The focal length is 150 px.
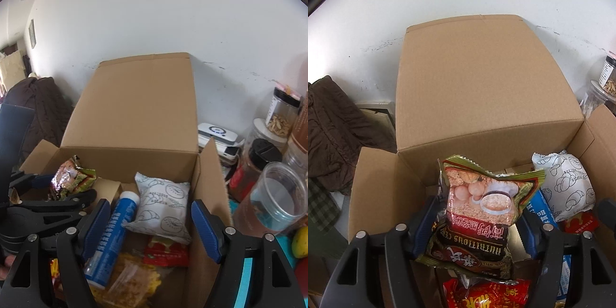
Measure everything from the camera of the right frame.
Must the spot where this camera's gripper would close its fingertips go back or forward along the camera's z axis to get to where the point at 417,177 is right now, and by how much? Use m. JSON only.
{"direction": "forward", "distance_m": 0.046}

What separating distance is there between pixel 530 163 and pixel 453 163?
0.148 meters

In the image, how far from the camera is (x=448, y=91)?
0.145 m

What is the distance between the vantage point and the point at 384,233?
2.70 inches

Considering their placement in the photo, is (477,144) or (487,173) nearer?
(487,173)

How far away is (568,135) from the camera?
0.159 meters

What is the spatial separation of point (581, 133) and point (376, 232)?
251 millimetres

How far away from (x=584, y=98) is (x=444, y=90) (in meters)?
0.304

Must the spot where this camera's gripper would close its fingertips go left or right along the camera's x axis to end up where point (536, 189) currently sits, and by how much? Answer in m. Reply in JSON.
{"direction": "right", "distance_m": 0.038}

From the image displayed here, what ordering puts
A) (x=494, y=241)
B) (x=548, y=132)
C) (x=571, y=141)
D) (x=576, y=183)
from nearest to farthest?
1. (x=494, y=241)
2. (x=576, y=183)
3. (x=548, y=132)
4. (x=571, y=141)

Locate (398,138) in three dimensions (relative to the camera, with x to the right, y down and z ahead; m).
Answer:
(-0.065, -0.016, 0.137)

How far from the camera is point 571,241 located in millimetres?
53

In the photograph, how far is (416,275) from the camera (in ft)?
0.305

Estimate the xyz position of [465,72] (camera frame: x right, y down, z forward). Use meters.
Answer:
(0.002, -0.094, 0.149)

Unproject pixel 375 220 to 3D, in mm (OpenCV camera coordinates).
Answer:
(-65, 48, 85)

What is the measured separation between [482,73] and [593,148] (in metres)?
0.169

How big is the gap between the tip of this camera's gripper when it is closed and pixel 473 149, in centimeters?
5.1

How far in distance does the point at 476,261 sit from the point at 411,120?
0.135 metres

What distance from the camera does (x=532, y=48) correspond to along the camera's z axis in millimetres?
156

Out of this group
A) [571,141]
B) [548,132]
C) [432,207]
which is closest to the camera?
[432,207]

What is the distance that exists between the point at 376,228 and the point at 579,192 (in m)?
0.192

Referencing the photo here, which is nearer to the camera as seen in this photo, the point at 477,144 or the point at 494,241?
the point at 494,241

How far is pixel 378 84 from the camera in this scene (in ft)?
1.655

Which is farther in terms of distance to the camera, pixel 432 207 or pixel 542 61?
pixel 542 61

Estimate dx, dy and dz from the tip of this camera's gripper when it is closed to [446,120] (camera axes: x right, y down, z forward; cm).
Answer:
(-2.5, -7.3, 1.0)

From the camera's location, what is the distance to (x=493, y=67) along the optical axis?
0.150 meters

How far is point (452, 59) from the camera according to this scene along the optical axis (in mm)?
154
